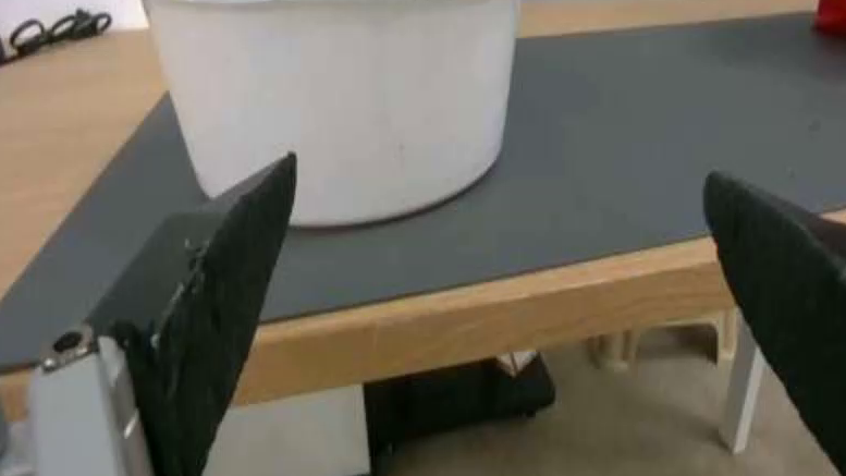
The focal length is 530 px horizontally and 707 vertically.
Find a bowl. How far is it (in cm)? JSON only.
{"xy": [343, 68], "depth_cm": 24.9}
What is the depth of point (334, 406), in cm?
105.6
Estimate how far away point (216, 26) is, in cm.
23.6
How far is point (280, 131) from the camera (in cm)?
25.6
